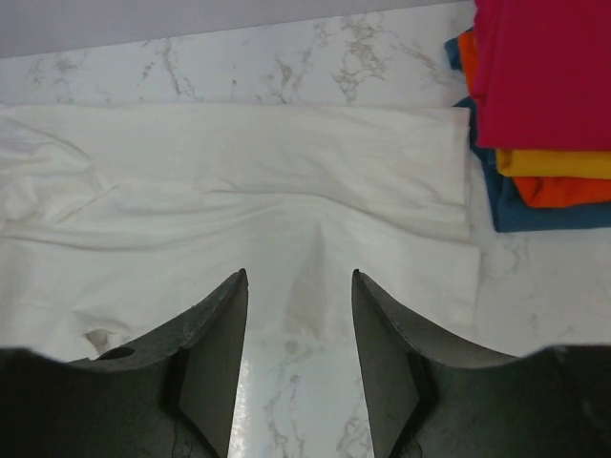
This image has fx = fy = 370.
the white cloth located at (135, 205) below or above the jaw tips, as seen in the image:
above
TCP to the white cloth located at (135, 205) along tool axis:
24 centimeters
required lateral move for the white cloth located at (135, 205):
left
